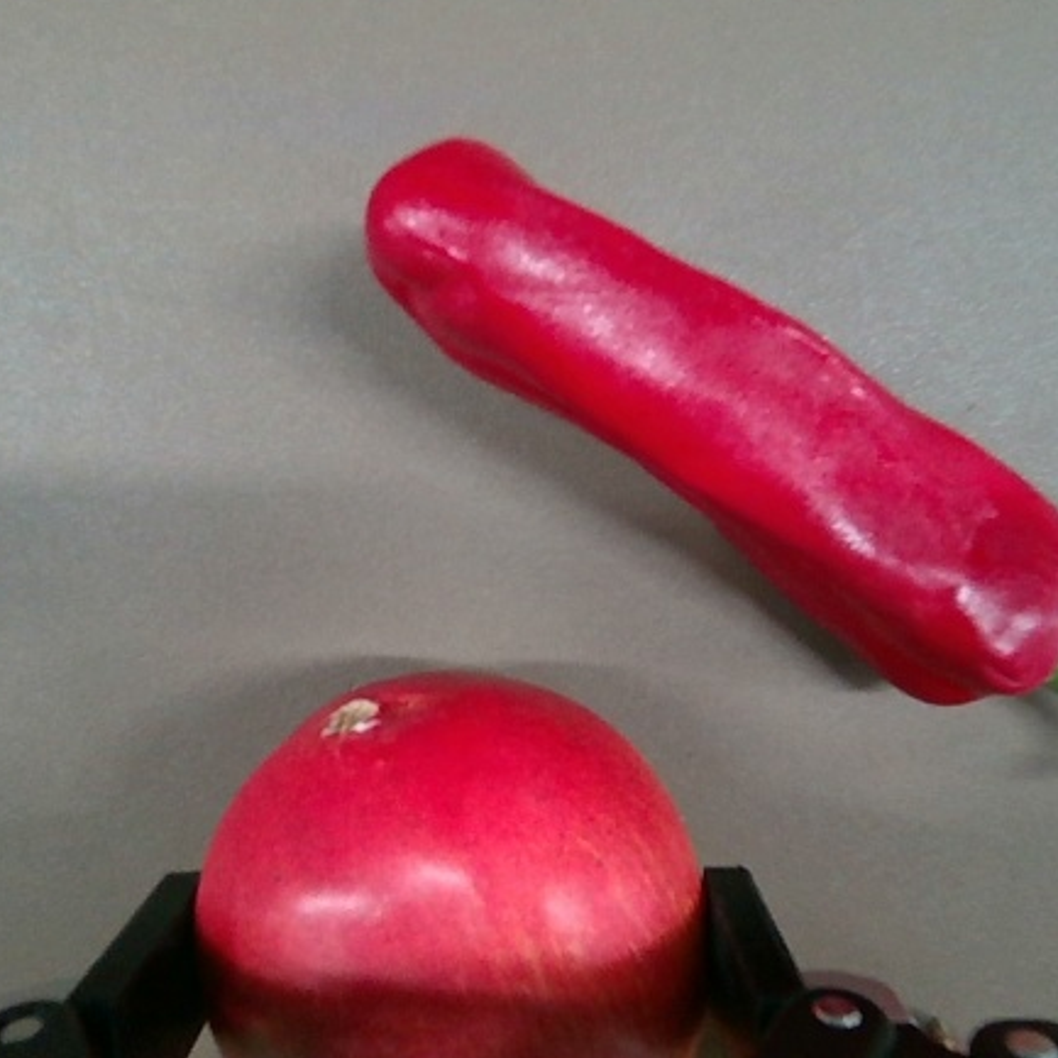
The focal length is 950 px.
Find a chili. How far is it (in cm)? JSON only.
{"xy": [902, 536], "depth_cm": 14.7}
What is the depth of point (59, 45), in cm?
16.6
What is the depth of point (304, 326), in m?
0.17
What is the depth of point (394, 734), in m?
0.13
